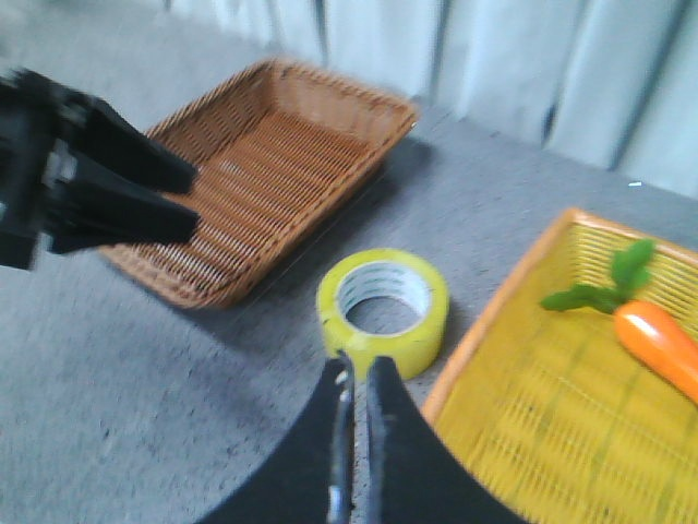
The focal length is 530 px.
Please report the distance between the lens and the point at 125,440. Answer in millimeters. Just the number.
423

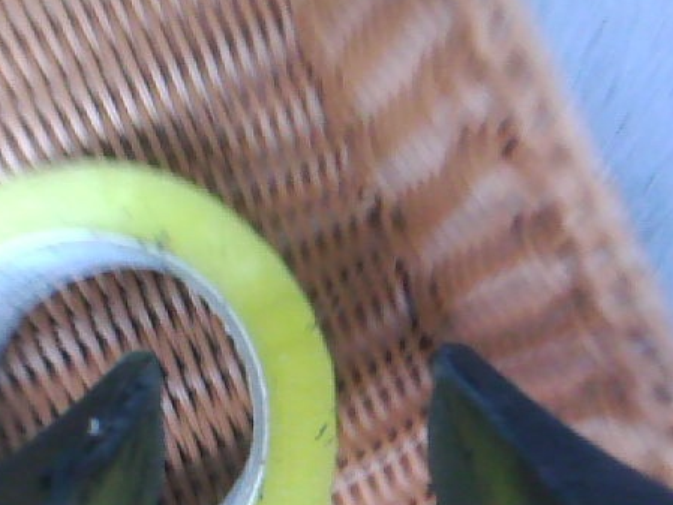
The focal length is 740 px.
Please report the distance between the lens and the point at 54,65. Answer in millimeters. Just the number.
212

